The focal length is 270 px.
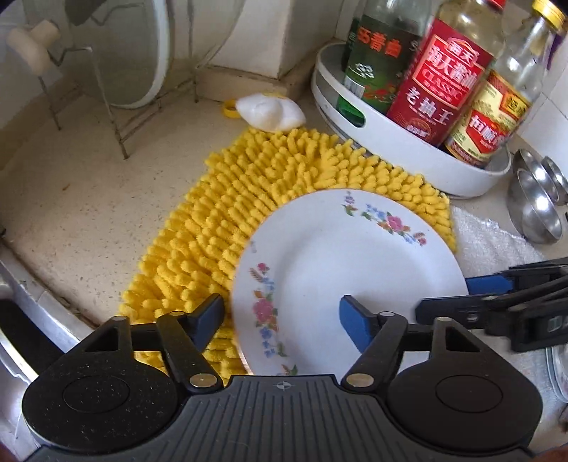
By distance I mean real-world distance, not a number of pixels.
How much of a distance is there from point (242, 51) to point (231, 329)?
270 millimetres

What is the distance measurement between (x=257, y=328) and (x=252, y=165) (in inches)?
5.02

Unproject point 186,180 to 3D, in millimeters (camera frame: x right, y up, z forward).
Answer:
(-84, 52, 216)

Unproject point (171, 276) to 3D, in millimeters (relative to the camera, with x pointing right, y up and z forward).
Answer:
(-69, -22, 152)

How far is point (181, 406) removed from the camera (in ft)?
0.168

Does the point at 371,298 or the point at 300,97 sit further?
the point at 300,97

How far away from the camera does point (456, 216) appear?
236mm

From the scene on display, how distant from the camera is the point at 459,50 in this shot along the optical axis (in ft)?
0.407

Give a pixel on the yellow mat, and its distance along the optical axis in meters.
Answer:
[248,198], 0.195 meters

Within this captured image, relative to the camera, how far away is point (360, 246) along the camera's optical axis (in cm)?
17.5

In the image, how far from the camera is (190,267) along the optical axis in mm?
156

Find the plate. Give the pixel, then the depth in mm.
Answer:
(340, 277), 165 mm

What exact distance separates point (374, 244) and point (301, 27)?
24.7 cm

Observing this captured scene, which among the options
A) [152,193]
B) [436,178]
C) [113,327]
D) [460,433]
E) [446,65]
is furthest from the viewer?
[436,178]

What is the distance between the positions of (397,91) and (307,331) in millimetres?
234

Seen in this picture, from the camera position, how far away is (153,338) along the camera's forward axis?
0.282ft

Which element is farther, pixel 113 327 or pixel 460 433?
pixel 113 327

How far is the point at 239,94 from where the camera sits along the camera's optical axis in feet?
0.868

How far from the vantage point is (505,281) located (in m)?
0.144
